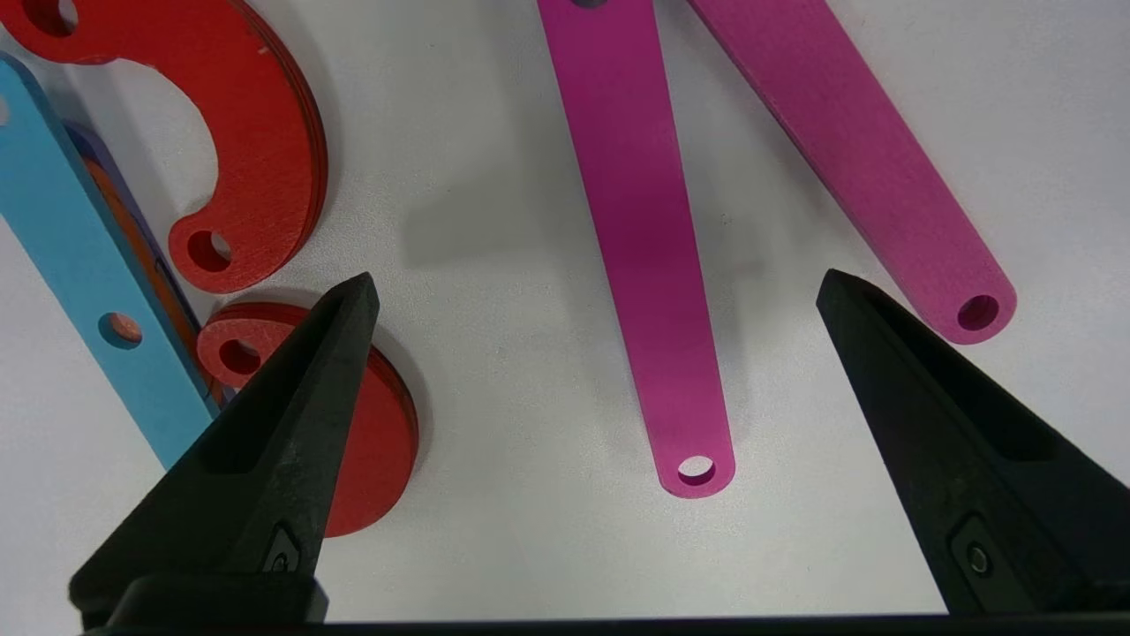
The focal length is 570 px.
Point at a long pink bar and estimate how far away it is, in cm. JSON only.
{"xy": [606, 54], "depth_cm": 10.8}
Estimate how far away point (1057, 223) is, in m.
0.13
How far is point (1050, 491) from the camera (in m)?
0.07
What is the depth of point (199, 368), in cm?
14.1
